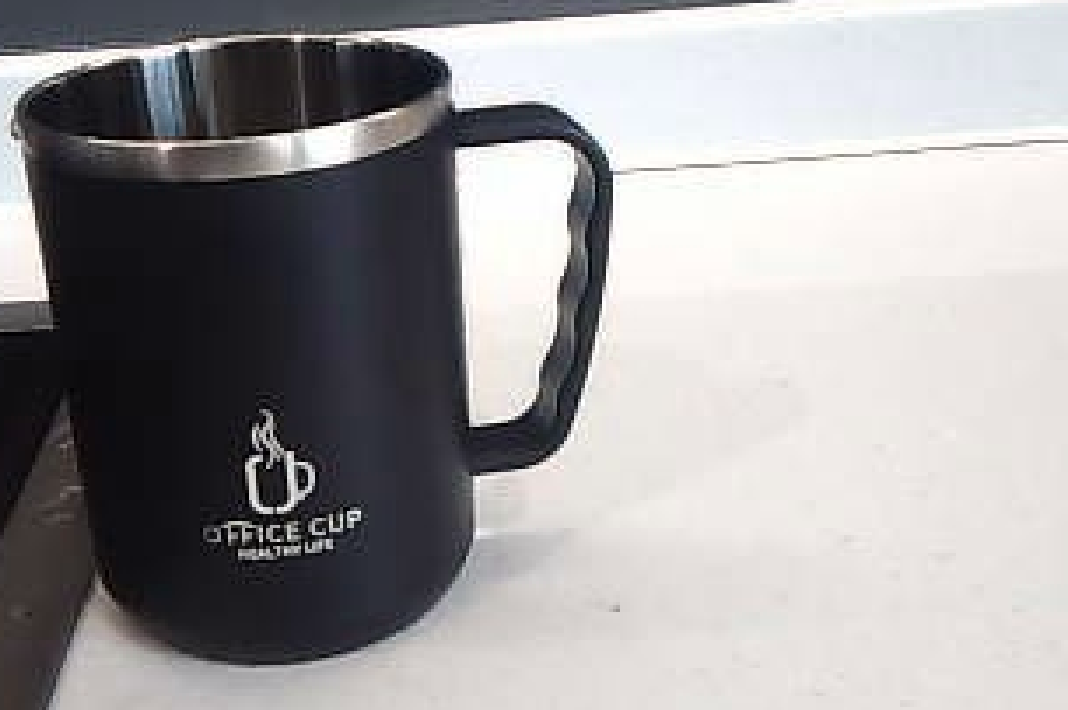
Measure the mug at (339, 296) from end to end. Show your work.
Physical size ≈ 12.7 cm
Edge pixels: (291, 39), (402, 623)
Size in the image = √((402 - 291)² + (623 - 39)²) = 594 px
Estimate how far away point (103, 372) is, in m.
0.30
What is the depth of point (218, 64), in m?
0.34
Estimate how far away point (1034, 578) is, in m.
0.34
